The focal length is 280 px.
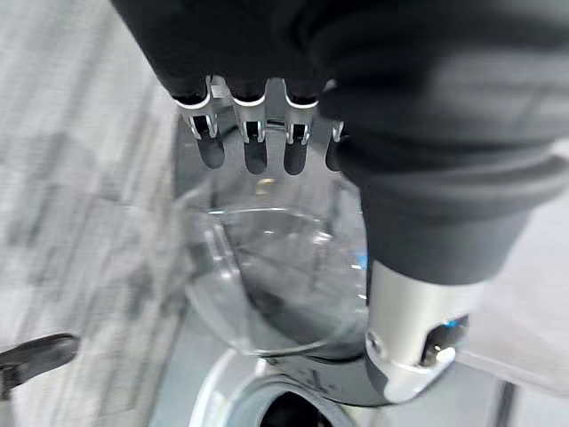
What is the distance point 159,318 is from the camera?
26.11 inches

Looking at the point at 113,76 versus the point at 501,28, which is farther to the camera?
the point at 113,76

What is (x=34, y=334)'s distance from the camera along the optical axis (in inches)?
19.82

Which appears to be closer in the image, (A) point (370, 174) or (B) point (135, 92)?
(A) point (370, 174)

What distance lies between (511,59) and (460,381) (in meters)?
0.376

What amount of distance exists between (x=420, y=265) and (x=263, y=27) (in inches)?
2.67

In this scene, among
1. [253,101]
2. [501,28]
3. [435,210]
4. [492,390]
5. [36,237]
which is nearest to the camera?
[501,28]

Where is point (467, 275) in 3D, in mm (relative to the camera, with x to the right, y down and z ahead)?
(44, 11, 70)

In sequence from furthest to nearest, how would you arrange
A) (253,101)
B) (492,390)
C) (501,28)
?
(492,390) > (253,101) > (501,28)

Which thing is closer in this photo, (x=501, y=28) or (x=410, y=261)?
(x=501, y=28)

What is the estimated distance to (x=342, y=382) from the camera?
36.4 cm

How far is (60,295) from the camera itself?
0.527 m

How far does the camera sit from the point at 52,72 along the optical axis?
1.577ft

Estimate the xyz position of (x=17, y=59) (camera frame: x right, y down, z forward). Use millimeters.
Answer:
(-450, -282, 448)

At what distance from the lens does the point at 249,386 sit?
547 millimetres

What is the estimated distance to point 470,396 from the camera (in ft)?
1.008

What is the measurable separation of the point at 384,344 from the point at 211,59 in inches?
4.08

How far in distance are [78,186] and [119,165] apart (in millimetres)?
83

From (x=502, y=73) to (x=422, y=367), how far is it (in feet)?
0.288

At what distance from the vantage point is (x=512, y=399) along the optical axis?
284 mm

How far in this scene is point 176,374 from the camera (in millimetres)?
707

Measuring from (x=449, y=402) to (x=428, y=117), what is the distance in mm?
380

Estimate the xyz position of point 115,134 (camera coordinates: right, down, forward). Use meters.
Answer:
(-0.348, -0.189, 0.554)
